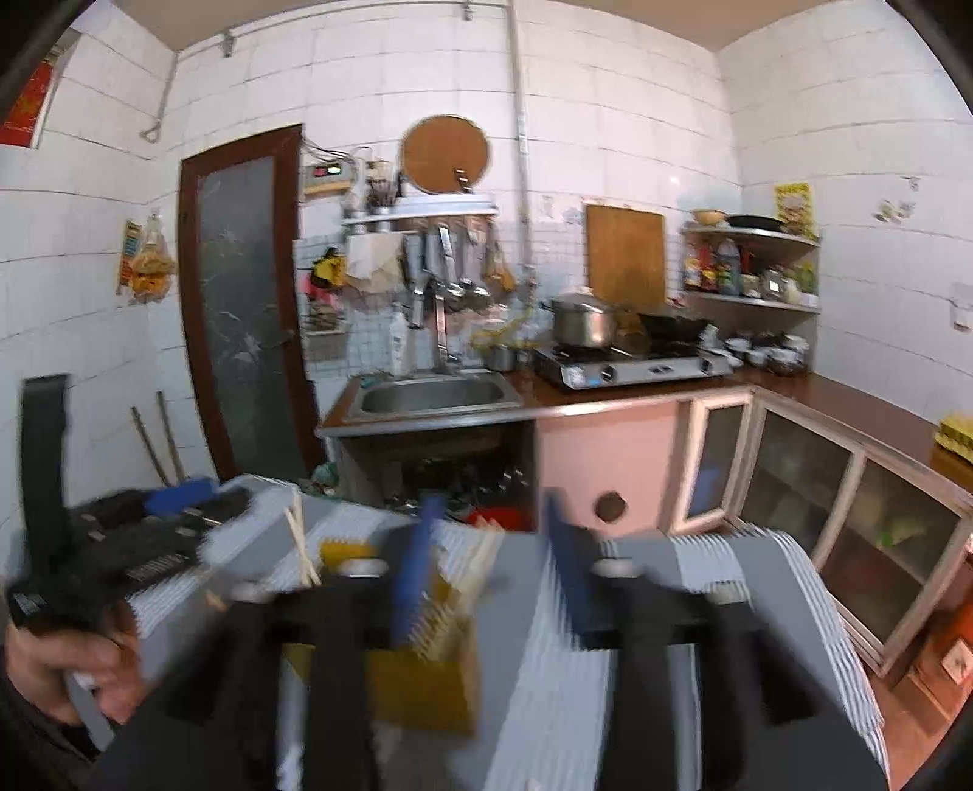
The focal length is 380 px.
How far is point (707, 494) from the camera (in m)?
1.300
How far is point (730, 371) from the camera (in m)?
1.216
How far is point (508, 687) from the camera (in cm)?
28.4
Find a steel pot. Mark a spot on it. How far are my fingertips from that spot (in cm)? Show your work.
Where the fingertips would meet: pixel (490, 503), depth ≈ 12.9 cm
Steel pot: pixel (585, 322), depth ≈ 118.4 cm
Ahead = object depth - fingertip depth = 118.4 - 12.9 = 105.5 cm
Right of the fingertips ≈ 32.3 cm
Down from the fingertips ≈ -28.9 cm
Total distance = √(ahead² + right² + down²) = √(105.5² + 32.3² + (-28.9)²) = 114.1 cm
